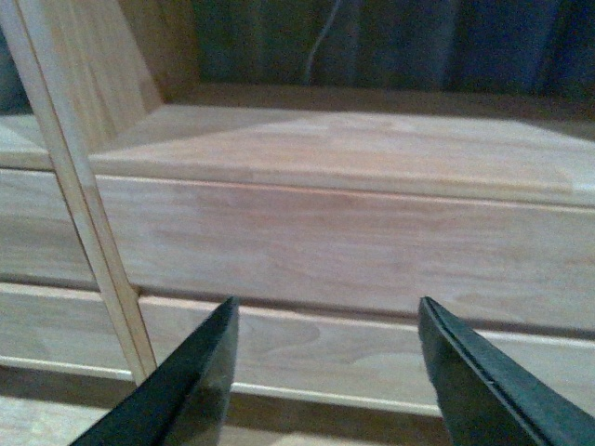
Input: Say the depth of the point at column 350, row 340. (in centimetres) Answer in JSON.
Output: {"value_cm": 40.1}
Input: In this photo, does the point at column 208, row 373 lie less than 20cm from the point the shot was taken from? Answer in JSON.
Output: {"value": true}
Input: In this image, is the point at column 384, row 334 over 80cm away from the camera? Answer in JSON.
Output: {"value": false}
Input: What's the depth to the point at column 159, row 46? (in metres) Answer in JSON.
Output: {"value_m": 0.432}
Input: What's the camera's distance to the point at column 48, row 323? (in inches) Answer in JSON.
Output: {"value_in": 17.8}
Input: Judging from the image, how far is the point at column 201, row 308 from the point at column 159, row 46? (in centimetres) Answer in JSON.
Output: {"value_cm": 30.8}
